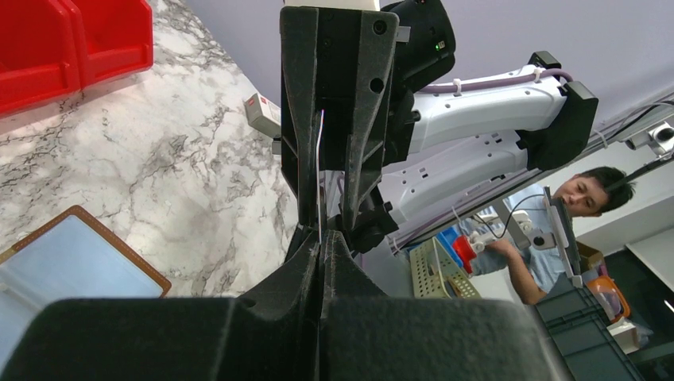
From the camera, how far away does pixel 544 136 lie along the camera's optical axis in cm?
41.1

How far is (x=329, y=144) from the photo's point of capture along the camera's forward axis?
0.233 meters

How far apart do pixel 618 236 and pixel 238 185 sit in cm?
320.3

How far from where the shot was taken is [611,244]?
270.2 cm

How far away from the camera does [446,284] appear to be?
830mm

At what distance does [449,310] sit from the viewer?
0.033m

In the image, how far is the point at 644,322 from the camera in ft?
7.697

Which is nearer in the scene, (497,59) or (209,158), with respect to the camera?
(209,158)

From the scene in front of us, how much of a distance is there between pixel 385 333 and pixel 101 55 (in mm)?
402

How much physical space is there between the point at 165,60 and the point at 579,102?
1.733ft

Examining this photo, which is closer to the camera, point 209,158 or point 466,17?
point 209,158

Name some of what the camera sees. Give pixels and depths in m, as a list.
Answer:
- small white-and-red box [262, 115]: 0.593 m
- red bins [71, 48]: 0.284 m

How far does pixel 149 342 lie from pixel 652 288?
3.353 meters

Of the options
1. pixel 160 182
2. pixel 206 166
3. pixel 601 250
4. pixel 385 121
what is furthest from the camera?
pixel 601 250

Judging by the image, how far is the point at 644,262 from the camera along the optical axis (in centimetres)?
254.1

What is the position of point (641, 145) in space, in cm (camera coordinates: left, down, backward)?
(-59.5, -9.8, -67.4)

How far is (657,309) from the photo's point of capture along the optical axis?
2349 mm

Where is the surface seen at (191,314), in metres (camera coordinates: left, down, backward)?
(0.014, 0.011, -0.033)
